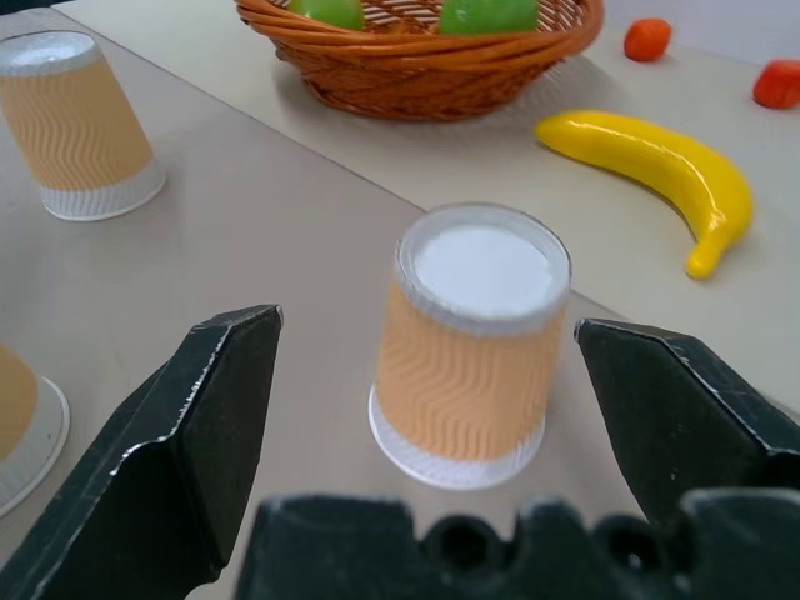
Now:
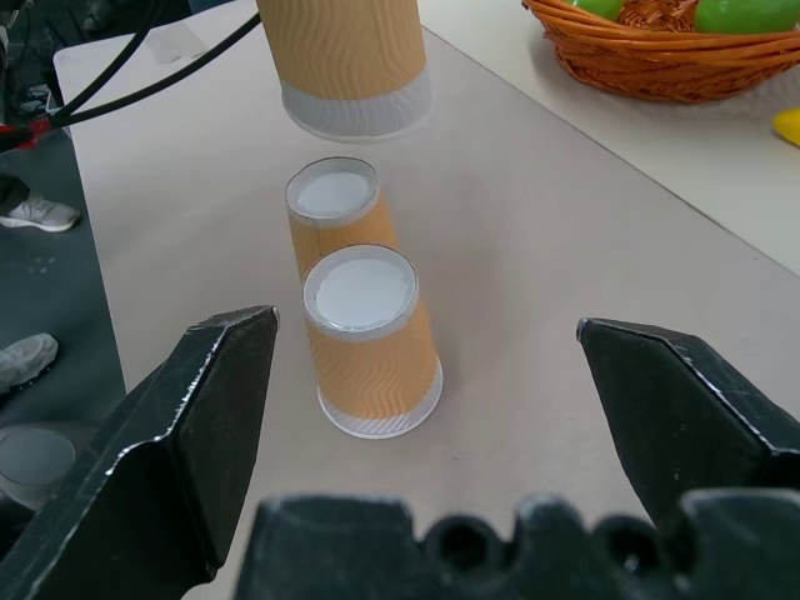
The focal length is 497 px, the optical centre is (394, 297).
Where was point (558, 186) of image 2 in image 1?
[305, 231]
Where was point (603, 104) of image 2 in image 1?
[358, 129]
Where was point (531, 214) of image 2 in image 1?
[269, 273]
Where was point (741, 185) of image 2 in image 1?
[517, 202]
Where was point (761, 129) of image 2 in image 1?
[527, 141]
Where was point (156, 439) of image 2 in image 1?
on the gripper
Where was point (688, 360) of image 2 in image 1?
on the gripper
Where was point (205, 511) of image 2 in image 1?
on the gripper
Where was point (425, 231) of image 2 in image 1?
[110, 322]
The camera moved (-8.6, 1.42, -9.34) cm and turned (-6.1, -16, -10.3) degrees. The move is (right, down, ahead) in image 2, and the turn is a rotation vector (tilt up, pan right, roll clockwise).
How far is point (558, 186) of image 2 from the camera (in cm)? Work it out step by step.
Same point in image 1: (305, 231)
Lens distortion: small
Corrected for the turn = (305, 231) rotated by (6.1, 16, 10.3) degrees = (462, 174)
Parallax in x = 462 - 558 = -96 px
Pixels from centre = 462 - 394 = 68 px
Depth = (focal length * move right - pixels from centre * move ahead) / parallax = (497 * (-8.6) - 68 * (-9.34)) / (-96) = (-4274.2 - (-635.12)) / (-96) = -3639.08 / (-96) = 37.9 cm
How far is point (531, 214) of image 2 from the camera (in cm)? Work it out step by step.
Same point in image 1: (269, 273)
Lens distortion: small
Corrected for the turn = (269, 273) rotated by (6.1, 16, 10.3) degrees = (420, 212)
Parallax in x = 420 - 531 = -111 px
Pixels from centre = 420 - 394 = 26 px
Depth = (focal length * move right - pixels from centre * move ahead) / parallax = (497 * (-8.6) - 26 * (-9.34)) / (-111) = (-4274.2 - (-242.84)) / (-111) = -4031.36 / (-111) = 36.3 cm
